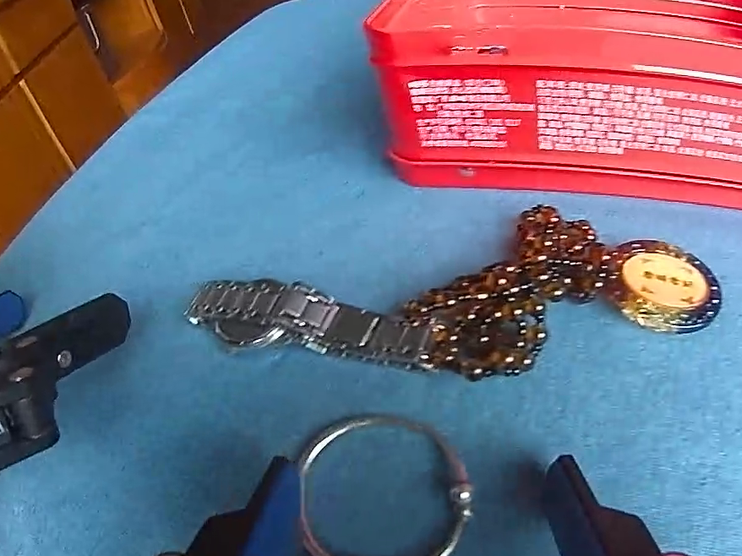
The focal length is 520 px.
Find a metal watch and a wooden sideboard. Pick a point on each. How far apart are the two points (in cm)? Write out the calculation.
Metal watch: pixel (259, 311), depth ≈ 16.7 cm
Wooden sideboard: pixel (15, 117), depth ≈ 69.5 cm
Difference across the image ≈ 84.2 cm
Depth difference = 69.5 - 16.7 = 52.8 cm
Distance = √(difference across the image² + depth difference²) = √(84.2² + 52.8²) = 99.4 cm
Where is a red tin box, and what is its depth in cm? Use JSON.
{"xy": [607, 59], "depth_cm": 13.9}
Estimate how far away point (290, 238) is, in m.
0.198
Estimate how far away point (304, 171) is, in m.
0.224
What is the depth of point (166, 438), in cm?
15.2
